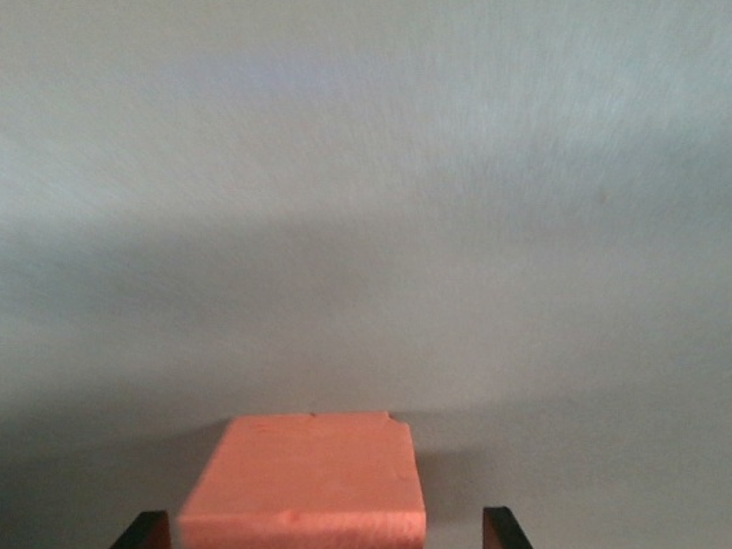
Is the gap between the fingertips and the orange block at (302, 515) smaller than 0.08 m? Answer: Yes.
